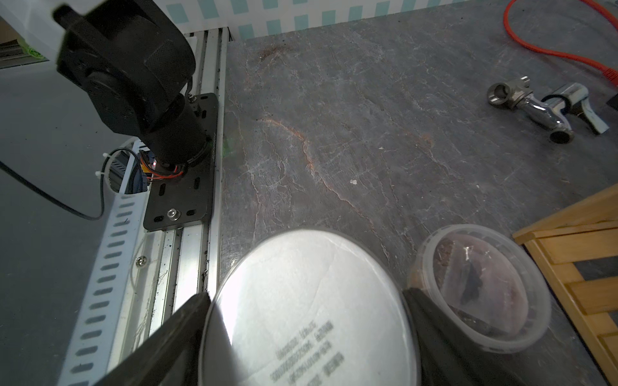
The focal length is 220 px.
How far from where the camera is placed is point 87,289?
0.210 m

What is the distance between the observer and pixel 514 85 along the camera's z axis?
0.900 feet

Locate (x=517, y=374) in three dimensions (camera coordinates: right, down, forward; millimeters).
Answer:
(158, 129, 160)

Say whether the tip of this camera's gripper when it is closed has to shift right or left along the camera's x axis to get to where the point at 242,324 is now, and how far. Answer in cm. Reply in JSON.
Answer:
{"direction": "left", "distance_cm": 2.5}

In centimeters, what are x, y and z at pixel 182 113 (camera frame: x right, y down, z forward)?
(-12.5, -7.0, 22.0)

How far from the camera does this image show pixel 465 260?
0.145m

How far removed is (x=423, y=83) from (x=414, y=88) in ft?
0.060

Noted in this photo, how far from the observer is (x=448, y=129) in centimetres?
27.7

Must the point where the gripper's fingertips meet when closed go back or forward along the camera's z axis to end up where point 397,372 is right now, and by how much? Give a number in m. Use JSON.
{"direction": "back", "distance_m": 0.020}

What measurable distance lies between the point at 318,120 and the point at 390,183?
127 mm

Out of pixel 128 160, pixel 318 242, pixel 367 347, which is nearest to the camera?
pixel 367 347

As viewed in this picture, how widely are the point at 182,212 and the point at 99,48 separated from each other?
0.144 m

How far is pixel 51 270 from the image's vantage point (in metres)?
0.221

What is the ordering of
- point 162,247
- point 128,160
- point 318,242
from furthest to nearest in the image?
point 128,160
point 162,247
point 318,242

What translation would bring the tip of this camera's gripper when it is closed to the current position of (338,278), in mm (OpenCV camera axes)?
(15, -12, 3)

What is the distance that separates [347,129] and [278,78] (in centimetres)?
15.3

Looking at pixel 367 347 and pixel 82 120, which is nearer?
pixel 367 347

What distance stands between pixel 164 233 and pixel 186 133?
0.339ft

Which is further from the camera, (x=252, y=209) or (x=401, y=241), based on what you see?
(x=252, y=209)

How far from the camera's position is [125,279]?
0.695 ft

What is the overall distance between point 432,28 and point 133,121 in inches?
19.21

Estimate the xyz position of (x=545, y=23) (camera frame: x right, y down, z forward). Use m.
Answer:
(0.424, -0.268, 0.378)

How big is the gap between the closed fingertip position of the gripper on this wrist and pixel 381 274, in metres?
0.037

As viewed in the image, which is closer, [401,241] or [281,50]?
[401,241]

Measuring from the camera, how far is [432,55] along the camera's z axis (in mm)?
355

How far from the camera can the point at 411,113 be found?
0.968ft

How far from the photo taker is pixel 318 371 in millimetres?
83
